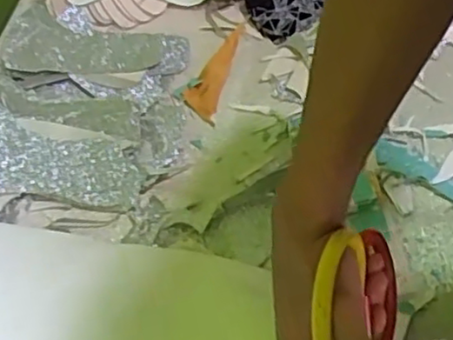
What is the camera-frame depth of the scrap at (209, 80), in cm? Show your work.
Edges: (241, 24), (207, 123)
Physical span parallel to the image plane ≈ 10.6 cm
Span in pixels = √((241 − 207)² + (123 − 24)²) = 105 px
Focal length ≈ 670 px
Distance = focal length × physical span ÷ span in pixels = 670 × 10.6 ÷ 105 = 67.6 cm
